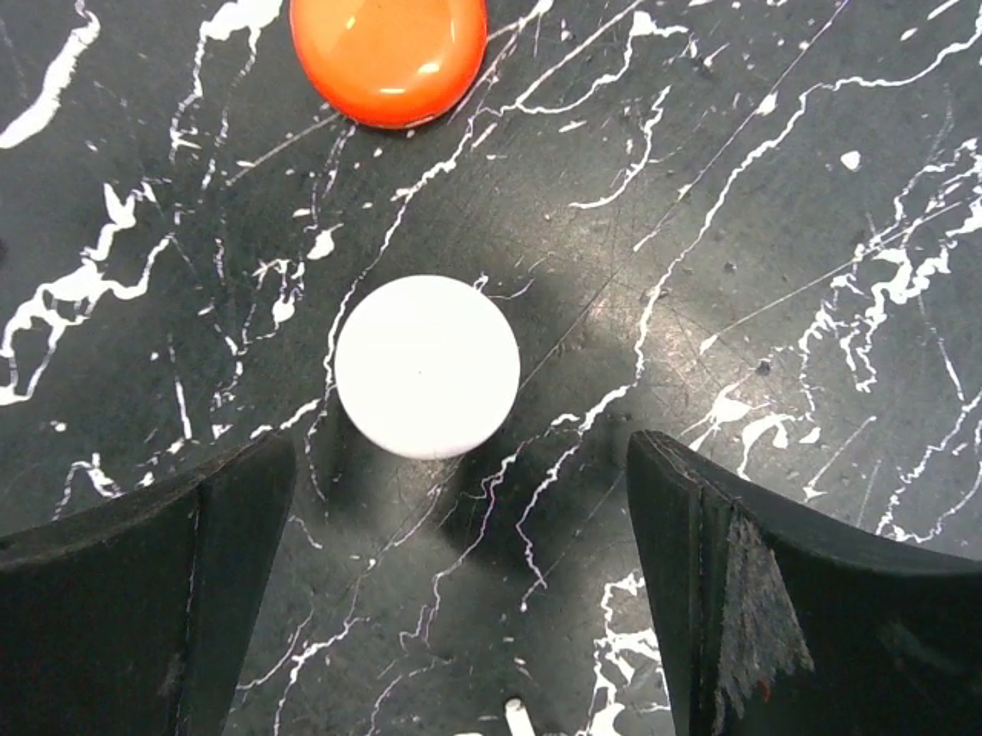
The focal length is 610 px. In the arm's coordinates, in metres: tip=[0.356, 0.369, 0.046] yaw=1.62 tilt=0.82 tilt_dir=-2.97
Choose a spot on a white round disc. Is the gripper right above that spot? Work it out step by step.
White round disc: at (427, 367)
Going straight down, the gripper lands at: (465, 433)
Error right in the picture ≈ -0.010 m
Error up in the picture ≈ 0.018 m
Picture right, in the arm's axes = (cos(yaw), sin(yaw)) = (cos(1.62), sin(1.62)) = (-0.049, 0.999)
Picture up, in the arm's axes = (-sin(yaw), cos(yaw)) = (-0.999, -0.049)
Move = error right × picture right + error up × picture up = -0.010 × (-0.049, 0.999) + 0.018 × (-0.999, -0.049) = (-0.017, -0.011) m
Goal = tip + move = (0.356, 0.369) + (-0.017, -0.011) = (0.339, 0.358) m
Distance to move = √((-0.017)² + (-0.011)²) = 0.02025 m
Lined up (within 0.02 m)? 0.02025 ≥ 0.02, so no
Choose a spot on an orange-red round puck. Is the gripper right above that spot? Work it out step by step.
Orange-red round puck: at (393, 62)
Going straight down, the gripper lands at: (465, 433)
Error right in the picture ≈ -0.016 m
Error up in the picture ≈ 0.093 m
Picture right, in the arm's axes = (cos(yaw), sin(yaw)) = (cos(1.62), sin(1.62)) = (-0.049, 0.999)
Picture up, in the arm's axes = (-sin(yaw), cos(yaw)) = (-0.999, -0.049)
Move = error right × picture right + error up × picture up = -0.016 × (-0.049, 0.999) + 0.093 × (-0.999, -0.049) = (-0.092, -0.021) m
Goal = tip + move = (0.356, 0.369) + (-0.092, -0.021) = (0.264, 0.348) m
Distance to move = √((-0.092)² + (-0.021)²) = 0.094 m
Lined up (within 0.02 m)? 0.094 ≥ 0.02, so no
